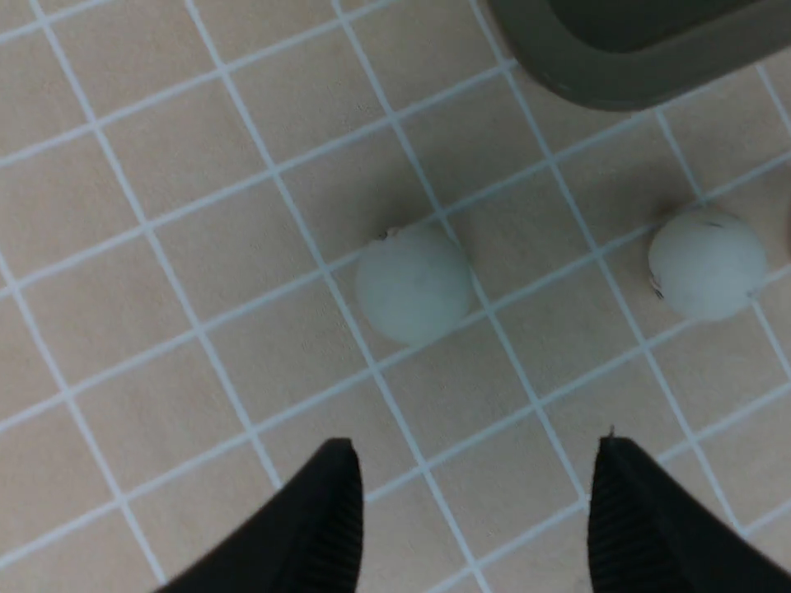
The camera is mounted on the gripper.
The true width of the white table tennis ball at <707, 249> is 4 centimeters.
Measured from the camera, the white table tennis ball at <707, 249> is 25 centimeters away.
